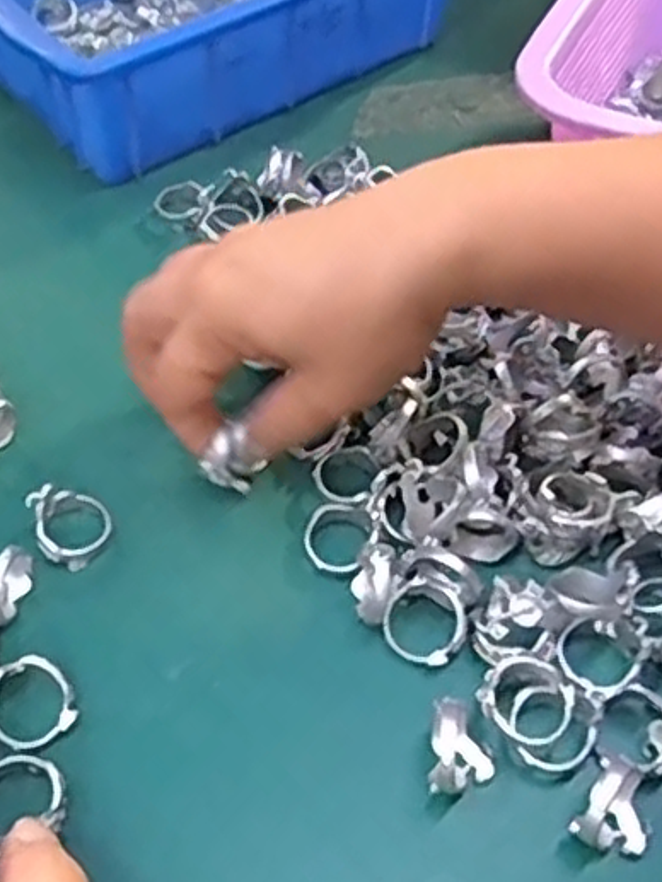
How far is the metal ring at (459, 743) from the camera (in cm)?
28.2
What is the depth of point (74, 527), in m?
0.327
